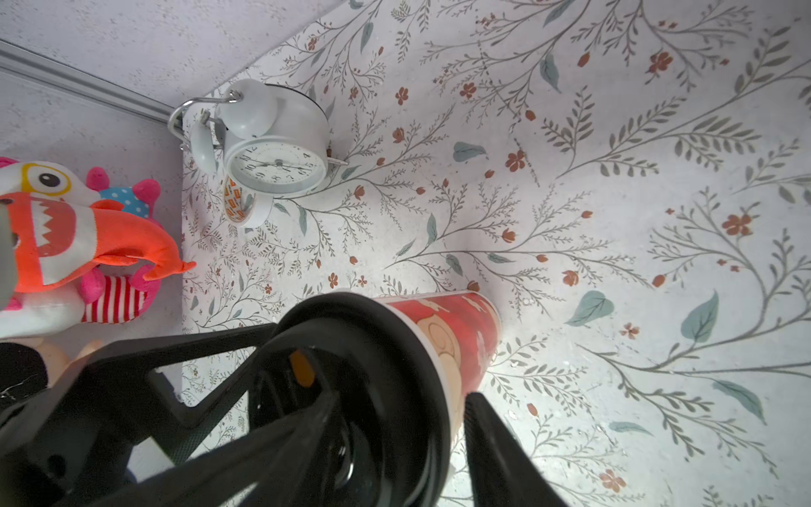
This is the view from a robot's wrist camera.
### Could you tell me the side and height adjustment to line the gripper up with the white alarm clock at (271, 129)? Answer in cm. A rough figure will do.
left 12 cm; up 6 cm

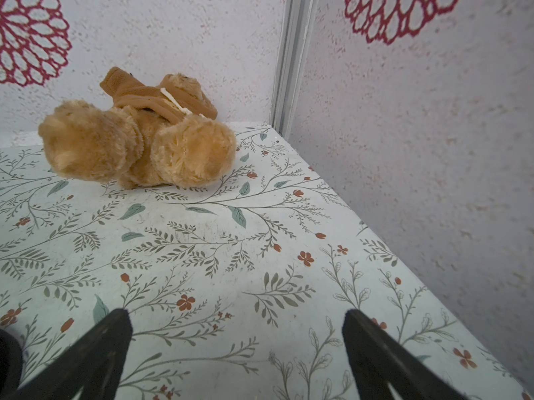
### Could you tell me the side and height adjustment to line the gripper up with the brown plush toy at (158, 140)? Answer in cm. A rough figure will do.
left 8 cm; up 3 cm

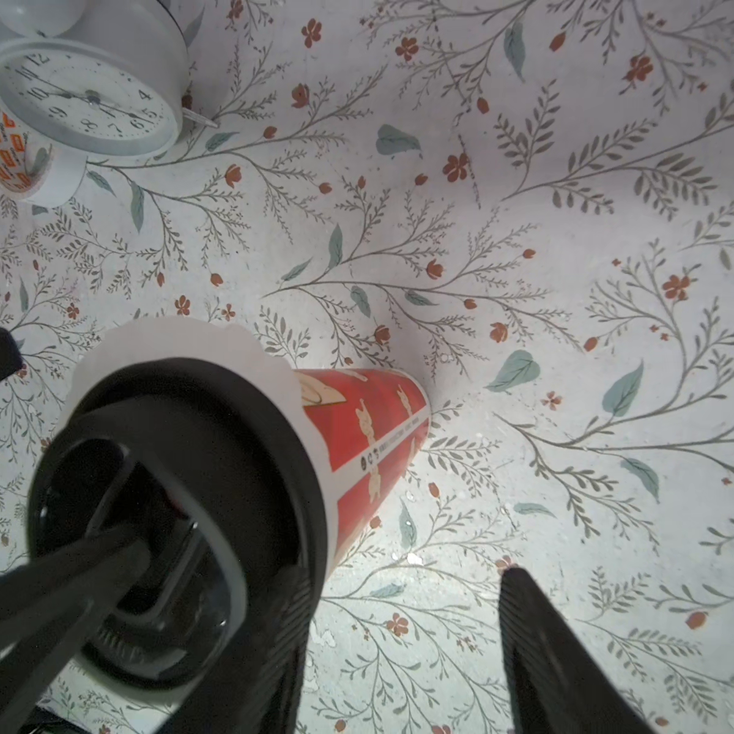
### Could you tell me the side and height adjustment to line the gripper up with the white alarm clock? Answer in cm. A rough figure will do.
left 20 cm; up 12 cm

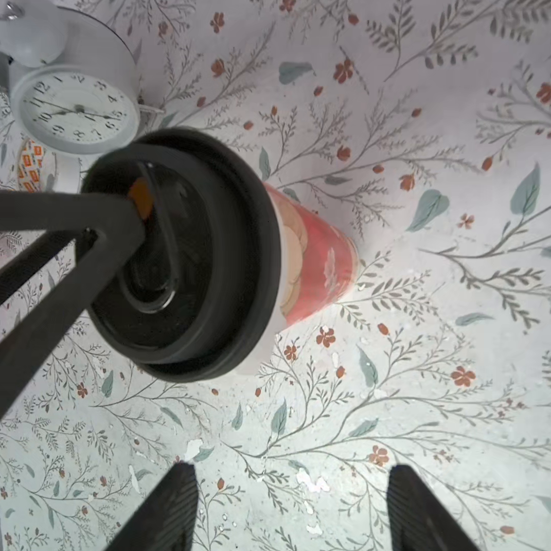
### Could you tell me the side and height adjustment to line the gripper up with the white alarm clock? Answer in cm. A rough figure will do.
left 18 cm; up 11 cm

